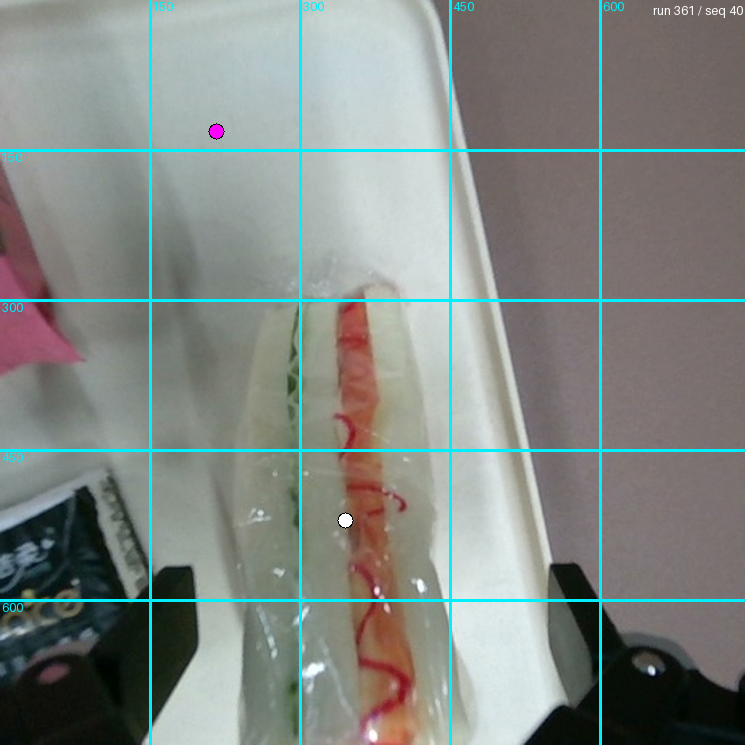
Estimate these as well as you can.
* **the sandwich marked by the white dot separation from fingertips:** 1.7 cm
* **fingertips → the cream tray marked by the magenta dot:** 15.7 cm
